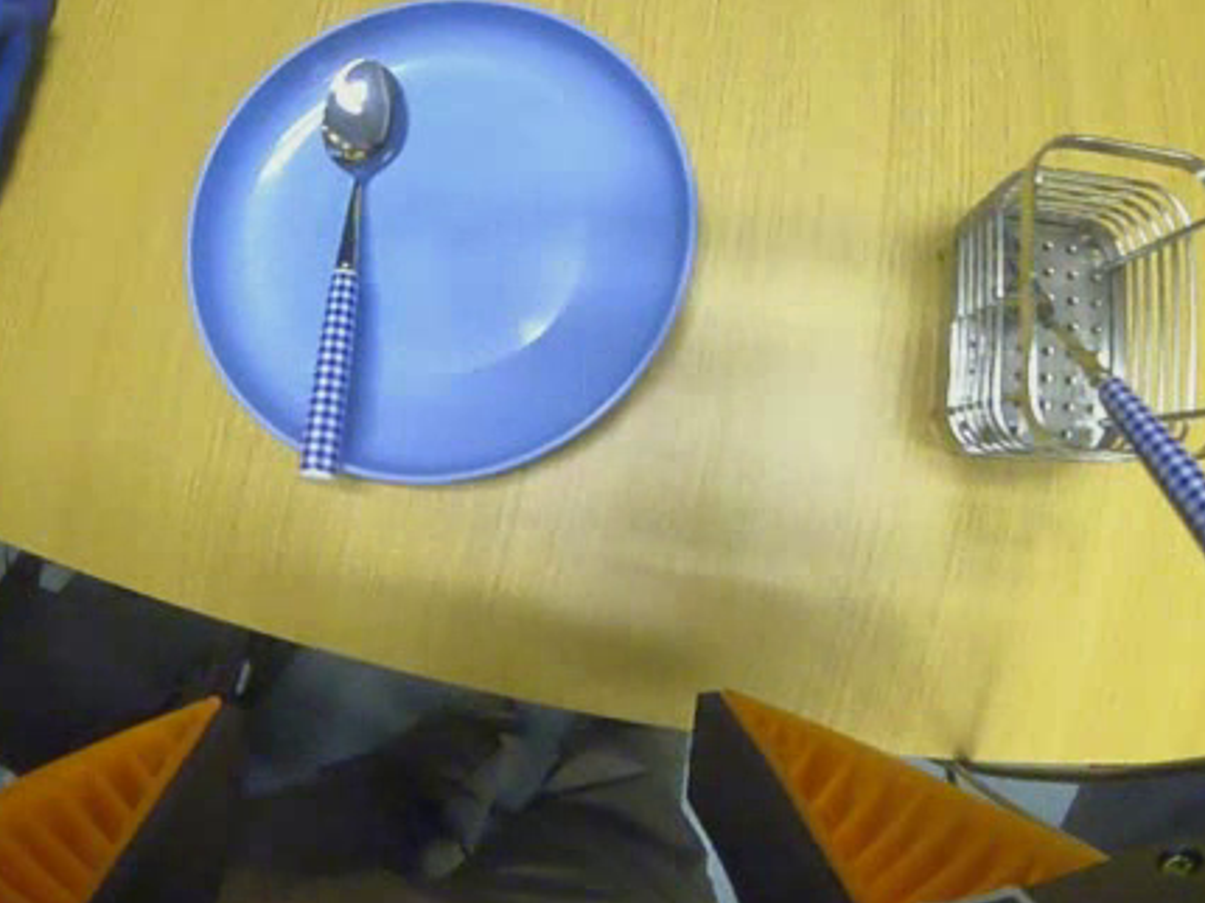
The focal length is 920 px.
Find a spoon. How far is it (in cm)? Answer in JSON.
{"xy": [343, 259], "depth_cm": 35.5}
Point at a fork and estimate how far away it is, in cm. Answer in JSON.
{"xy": [1161, 466], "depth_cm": 20.0}
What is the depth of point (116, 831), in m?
0.098
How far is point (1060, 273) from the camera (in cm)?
30.6
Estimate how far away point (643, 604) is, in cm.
32.8
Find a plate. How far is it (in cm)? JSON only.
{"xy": [536, 248], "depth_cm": 35.1}
